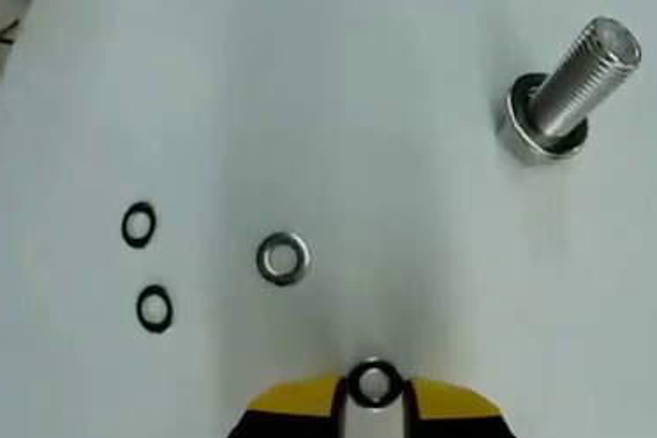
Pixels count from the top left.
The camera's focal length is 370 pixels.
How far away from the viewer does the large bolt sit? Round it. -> 4 inches
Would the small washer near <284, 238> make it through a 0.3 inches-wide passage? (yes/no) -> No
